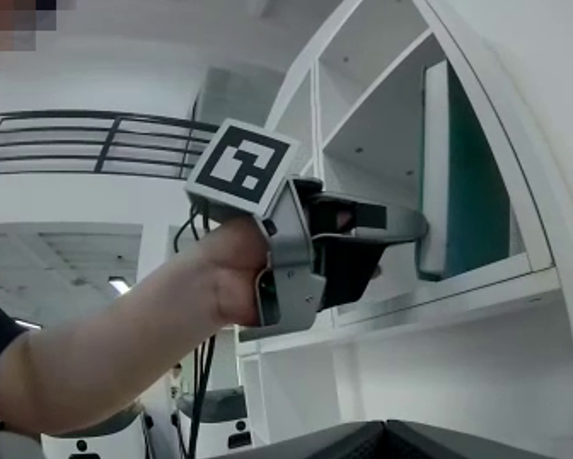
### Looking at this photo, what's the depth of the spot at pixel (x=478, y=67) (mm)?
189 mm

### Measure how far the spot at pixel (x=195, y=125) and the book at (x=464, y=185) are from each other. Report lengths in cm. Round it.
346 cm

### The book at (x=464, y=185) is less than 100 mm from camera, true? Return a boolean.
false

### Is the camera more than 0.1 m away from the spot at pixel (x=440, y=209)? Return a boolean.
true

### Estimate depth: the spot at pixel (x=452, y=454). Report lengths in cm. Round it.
5 cm

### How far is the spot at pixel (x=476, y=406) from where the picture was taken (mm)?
311 mm

